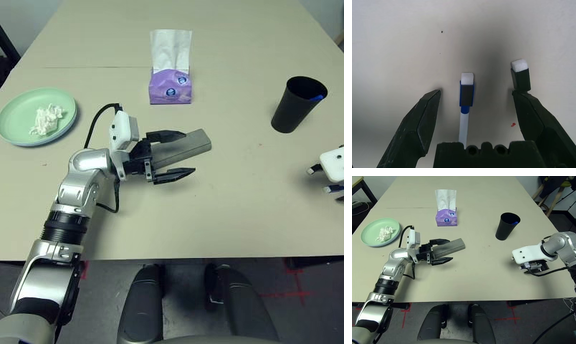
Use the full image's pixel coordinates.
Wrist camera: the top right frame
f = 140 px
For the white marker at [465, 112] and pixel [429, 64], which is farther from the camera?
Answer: The white marker at [465, 112]
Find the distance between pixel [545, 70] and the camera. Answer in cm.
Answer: 13 cm
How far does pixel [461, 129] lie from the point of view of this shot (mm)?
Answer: 149 mm
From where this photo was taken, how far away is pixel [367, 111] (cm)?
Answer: 13 cm
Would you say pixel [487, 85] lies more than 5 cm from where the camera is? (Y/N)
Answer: Y
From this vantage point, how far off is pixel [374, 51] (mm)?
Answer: 107 mm
